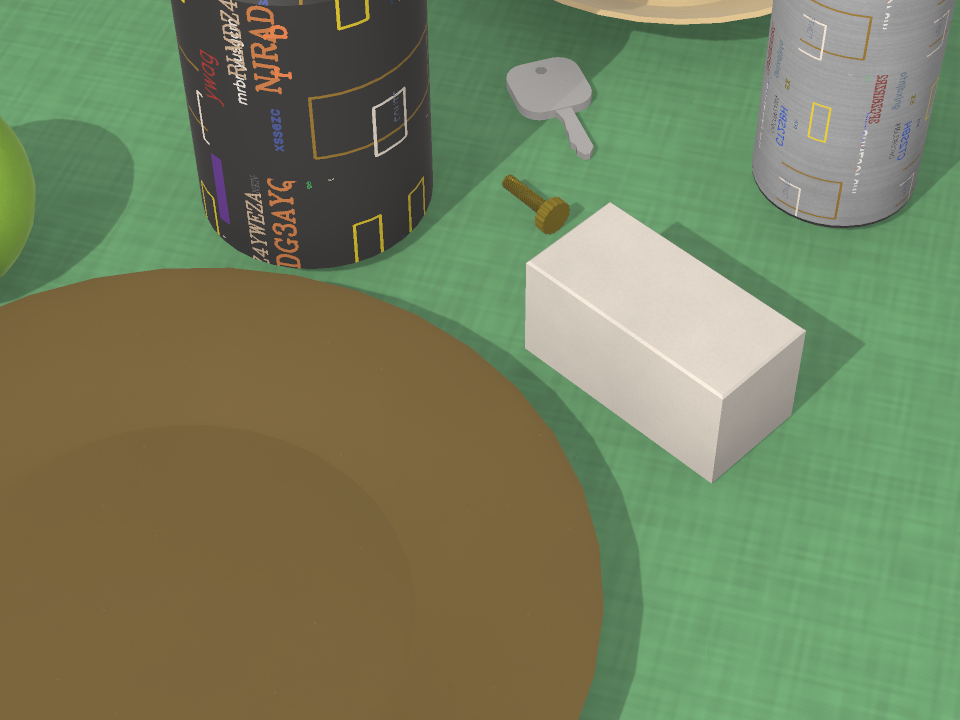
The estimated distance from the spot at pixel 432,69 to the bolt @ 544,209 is 9 cm.
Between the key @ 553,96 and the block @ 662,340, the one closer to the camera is the block.
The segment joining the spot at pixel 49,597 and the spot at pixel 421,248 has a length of 17 cm.
